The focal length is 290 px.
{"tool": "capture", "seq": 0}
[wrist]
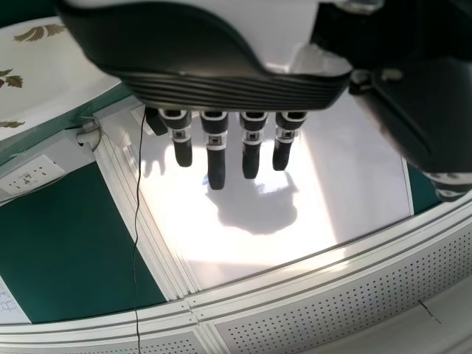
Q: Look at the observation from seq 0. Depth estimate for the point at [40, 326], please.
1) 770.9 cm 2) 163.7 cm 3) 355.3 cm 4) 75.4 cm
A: 4
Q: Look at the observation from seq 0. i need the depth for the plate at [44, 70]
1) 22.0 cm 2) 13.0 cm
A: 1
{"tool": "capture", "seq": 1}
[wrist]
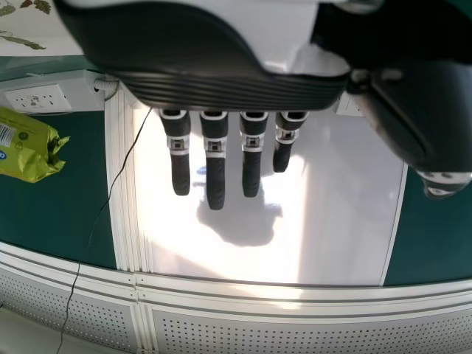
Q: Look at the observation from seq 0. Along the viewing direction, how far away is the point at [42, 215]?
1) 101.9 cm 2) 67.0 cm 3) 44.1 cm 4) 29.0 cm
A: 2
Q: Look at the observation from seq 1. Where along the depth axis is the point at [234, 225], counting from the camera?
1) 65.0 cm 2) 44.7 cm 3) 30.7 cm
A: 1
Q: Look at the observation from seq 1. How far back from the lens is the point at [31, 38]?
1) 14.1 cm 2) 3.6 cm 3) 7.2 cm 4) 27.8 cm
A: 4
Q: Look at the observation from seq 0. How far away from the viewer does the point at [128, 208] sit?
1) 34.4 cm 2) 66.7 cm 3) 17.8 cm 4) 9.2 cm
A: 2
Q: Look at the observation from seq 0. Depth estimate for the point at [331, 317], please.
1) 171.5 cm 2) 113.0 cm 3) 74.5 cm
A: 3
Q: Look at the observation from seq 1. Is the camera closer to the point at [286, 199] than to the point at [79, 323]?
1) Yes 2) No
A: 1
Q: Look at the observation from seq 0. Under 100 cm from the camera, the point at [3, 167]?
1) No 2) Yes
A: 2
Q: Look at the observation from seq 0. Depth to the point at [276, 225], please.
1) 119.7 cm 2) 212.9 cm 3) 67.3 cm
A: 3
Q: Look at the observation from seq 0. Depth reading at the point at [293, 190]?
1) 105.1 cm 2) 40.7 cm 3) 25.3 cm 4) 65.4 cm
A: 4
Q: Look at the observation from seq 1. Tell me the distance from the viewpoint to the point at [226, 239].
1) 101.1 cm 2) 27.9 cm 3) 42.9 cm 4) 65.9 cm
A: 4
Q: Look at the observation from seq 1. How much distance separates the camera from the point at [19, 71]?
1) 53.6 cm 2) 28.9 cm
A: 1
